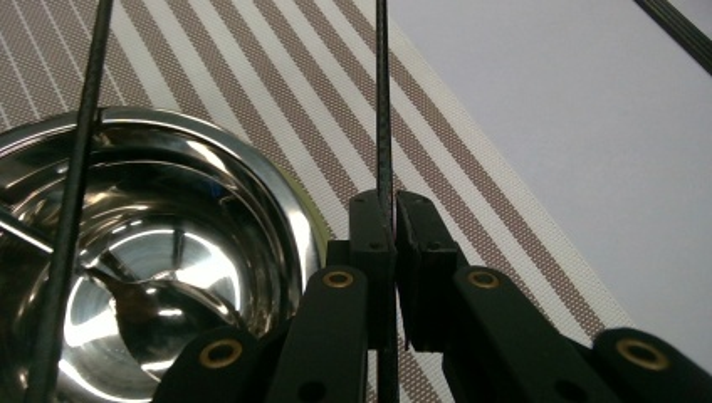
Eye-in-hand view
What's the depth of the surface at (148, 378) in this frame (centimetres)? Round it. 15 cm.
Tell me how far into the scene the steel bowl at (291, 229) sits, measured from the camera. (Unit: centimetres) Round it. 13 cm.
quick q: the surface at (704, 235) under 40 cm from the cam? Yes.
What's the depth to the surface at (691, 204) (centimetres)? Round it. 21 cm.
How far does the camera sit from the surface at (548, 247) (centimetres)? Round it. 19 cm.
In terms of distance to the camera, which is greater: the surface at (380, 197) or the surface at (64, 145)? The surface at (64, 145).
